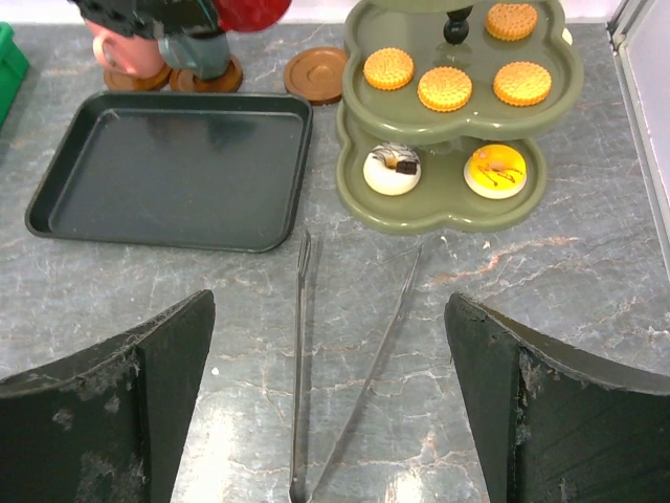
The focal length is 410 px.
Question: How far does the camera sit from the surface at column 417, row 318, in metres?
Answer: The surface at column 417, row 318 appears at a camera distance of 0.432 meters.

Question: The surface at column 318, row 26 nearer to the lens than the surface at column 420, row 111?
Answer: Nope.

Question: Which of these is closer to the viewer: the surface at column 618, row 370 or the surface at column 155, row 116?
Answer: Of the surface at column 618, row 370 and the surface at column 155, row 116, the shallower in depth is the surface at column 618, row 370.

Question: Now find how far the bare brown coaster located at column 315, row 73 is from the surface at column 193, row 147. In metres, please.
Answer: The segment joining the surface at column 193, row 147 and the bare brown coaster located at column 315, row 73 has a length of 0.205 meters.

Question: Estimate the true distance between the surface at column 420, row 111 and the surface at column 417, row 318. In metres, please.
Answer: The real-world distance between the surface at column 420, row 111 and the surface at column 417, row 318 is approximately 0.206 meters.

Question: Please report the distance between the lens and the bare brown coaster located at column 315, row 73. In metres, please.
Answer: The scene depth at the bare brown coaster located at column 315, row 73 is 0.595 meters.

Question: Are the camera and the surface at column 193, row 147 less than 0.79 meters apart?
Answer: Yep.

Question: Between the surface at column 618, row 370 and the surface at column 76, row 169, how far is it, in metres?
Answer: Measured in 3D, the distance from the surface at column 76, row 169 to the surface at column 618, row 370 is 0.652 meters.

